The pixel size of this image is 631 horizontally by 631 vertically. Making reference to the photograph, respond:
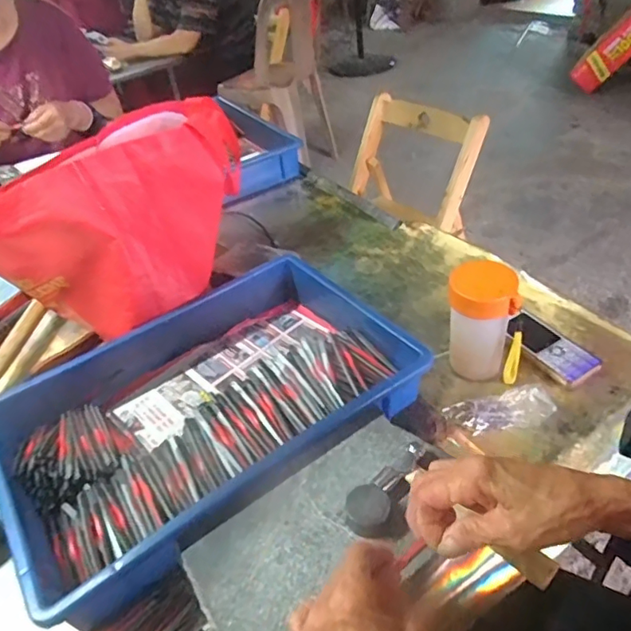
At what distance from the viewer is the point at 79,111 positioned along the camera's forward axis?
1253 mm

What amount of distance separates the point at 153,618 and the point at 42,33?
1278 millimetres

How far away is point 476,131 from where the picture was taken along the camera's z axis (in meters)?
1.219

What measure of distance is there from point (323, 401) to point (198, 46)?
2.102 metres

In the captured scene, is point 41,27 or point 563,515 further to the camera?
point 41,27

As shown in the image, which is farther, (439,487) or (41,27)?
(41,27)

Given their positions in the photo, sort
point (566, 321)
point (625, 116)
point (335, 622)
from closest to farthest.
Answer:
point (335, 622), point (566, 321), point (625, 116)

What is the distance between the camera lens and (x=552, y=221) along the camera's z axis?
1.780m

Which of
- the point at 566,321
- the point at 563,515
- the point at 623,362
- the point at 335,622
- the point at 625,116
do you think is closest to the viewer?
the point at 335,622

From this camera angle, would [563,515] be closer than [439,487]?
Yes

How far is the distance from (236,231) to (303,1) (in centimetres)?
150.1

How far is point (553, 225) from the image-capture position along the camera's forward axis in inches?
69.17

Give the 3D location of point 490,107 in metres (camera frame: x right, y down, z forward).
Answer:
(0.850, -1.009, 2.578)

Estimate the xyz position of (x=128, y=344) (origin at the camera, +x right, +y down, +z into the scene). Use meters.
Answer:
(-0.233, 0.036, 0.661)

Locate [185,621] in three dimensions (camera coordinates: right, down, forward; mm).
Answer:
(-111, 259, 450)

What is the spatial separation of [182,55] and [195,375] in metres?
1.920

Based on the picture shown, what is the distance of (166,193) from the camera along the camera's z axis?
0.683 meters

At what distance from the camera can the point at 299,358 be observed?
1.965 feet

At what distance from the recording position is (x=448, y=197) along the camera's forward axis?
1292 mm

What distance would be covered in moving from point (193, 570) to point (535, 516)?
278 millimetres

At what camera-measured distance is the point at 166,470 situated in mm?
535

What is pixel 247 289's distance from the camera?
0.725 meters

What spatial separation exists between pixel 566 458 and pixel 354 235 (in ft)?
1.652
